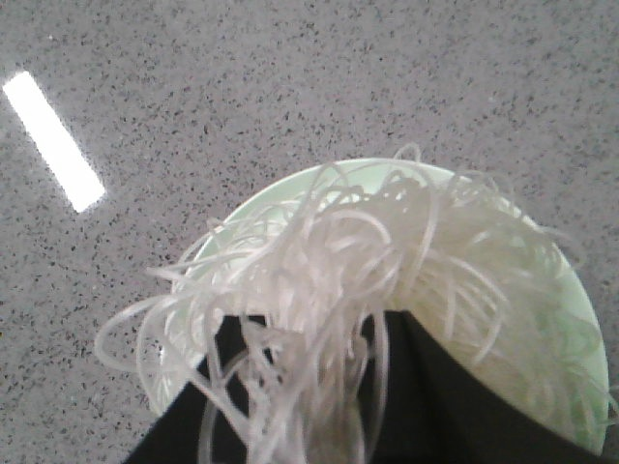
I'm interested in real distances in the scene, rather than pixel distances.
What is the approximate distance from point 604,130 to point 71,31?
332 millimetres

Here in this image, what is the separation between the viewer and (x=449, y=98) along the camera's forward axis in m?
0.265

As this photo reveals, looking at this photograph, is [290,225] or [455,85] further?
[455,85]

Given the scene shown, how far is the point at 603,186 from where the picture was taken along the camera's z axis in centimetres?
23.4

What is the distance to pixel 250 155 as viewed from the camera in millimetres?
270

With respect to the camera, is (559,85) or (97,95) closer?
(559,85)

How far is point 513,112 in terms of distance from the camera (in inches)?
10.08

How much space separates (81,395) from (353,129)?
19.5 centimetres

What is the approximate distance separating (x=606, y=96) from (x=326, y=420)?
0.793ft

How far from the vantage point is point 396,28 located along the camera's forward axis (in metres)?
0.289

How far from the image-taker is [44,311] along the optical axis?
253 millimetres

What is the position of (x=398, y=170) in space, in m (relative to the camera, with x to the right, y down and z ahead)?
(0.044, -0.024, 0.226)

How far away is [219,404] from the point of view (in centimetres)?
9.0

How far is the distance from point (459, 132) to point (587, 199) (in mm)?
69

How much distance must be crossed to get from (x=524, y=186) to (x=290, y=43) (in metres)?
0.161

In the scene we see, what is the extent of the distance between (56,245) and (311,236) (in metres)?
0.191

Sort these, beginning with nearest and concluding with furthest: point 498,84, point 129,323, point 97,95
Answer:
point 129,323, point 498,84, point 97,95

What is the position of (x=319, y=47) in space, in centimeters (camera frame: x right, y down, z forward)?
(0.8, -10.5, 29.2)

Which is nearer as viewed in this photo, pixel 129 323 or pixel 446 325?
pixel 446 325

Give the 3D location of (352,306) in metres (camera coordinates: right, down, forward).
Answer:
(0.011, 0.021, 0.116)

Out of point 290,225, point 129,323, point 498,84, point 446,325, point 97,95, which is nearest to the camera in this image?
point 290,225

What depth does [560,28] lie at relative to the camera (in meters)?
0.273

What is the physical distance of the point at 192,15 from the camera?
316 millimetres
